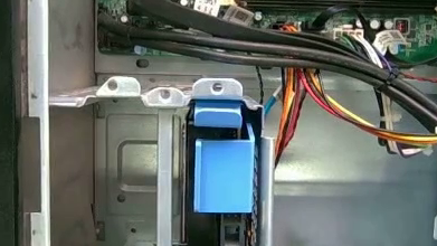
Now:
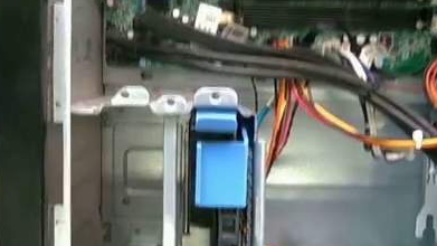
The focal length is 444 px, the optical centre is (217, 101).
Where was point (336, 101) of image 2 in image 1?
[349, 91]
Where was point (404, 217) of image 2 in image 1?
[420, 217]
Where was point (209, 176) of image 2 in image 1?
[209, 176]
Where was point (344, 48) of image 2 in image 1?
[357, 34]
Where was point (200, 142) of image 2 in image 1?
[199, 140]
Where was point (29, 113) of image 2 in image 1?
out of view
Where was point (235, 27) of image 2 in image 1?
[238, 10]
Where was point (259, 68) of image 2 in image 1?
[265, 56]
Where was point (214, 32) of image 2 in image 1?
[214, 16]
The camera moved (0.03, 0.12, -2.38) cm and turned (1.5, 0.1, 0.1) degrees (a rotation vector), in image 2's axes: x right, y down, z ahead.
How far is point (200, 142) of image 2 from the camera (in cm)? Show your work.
Same point in image 1: (199, 140)
Lens distortion: small
With the camera's turn undone = (199, 140) rotated by (-1.5, -0.1, -0.1) degrees = (198, 152)
Disparity in y = 152 − 142 = 10 px
Pixels from centre = 152 − 101 = 51 px
Depth = (focal length × move down − pixels from centre × move ahead) / disparity = (444 × 0.12 − 51 × (-2.38)) / 10 = (53.28 − (-121.38)) / 10 = 174.66 / 10 = 17.5 cm
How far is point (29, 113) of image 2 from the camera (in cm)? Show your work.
Same point in image 1: out of view, so can't triangulate
Depth by eye ≈ 15.9 cm
